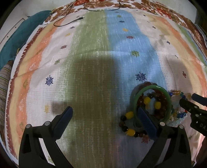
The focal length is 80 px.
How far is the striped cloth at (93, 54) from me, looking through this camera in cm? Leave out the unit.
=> 16.0
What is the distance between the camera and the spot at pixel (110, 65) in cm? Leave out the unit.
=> 15.1
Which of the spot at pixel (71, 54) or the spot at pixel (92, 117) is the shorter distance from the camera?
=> spot at pixel (92, 117)
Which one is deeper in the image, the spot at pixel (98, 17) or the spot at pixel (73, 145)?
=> spot at pixel (98, 17)
